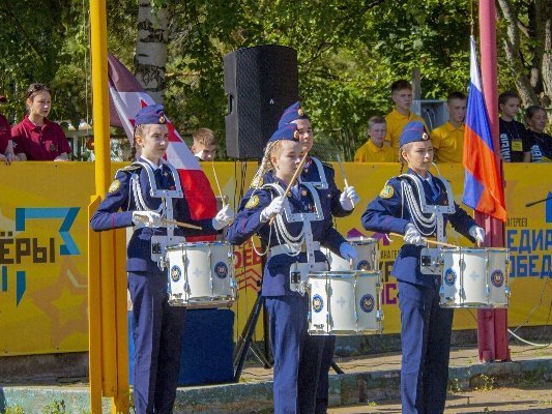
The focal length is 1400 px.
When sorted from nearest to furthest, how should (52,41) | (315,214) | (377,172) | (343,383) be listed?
1. (315,214)
2. (343,383)
3. (377,172)
4. (52,41)

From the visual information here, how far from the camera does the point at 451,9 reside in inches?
1030

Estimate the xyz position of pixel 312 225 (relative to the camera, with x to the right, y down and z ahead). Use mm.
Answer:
(227, 114, 8770)

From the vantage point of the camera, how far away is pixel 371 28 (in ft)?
85.1

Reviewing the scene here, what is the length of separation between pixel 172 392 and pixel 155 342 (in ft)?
1.27

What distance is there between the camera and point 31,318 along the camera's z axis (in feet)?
37.8

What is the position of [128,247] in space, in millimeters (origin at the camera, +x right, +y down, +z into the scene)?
(-958, 267, 9146)

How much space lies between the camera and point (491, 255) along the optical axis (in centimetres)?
944

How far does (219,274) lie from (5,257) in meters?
3.22

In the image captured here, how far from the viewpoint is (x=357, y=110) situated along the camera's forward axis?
2664 centimetres

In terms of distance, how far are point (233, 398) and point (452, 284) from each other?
6.74ft

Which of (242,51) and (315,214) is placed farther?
(242,51)

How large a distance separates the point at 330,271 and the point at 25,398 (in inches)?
123

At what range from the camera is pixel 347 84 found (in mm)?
27238

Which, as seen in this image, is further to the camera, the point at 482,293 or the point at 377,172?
the point at 377,172

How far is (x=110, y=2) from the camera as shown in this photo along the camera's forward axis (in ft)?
68.4

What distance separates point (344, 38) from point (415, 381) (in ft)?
50.8

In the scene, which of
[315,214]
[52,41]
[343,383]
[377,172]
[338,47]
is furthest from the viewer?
[338,47]

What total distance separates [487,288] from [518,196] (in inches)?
198

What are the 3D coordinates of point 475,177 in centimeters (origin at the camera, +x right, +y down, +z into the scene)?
(170, -25, 1189)

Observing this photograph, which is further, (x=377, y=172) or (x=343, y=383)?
(x=377, y=172)

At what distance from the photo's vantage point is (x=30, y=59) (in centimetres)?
1785

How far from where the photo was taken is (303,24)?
921 inches
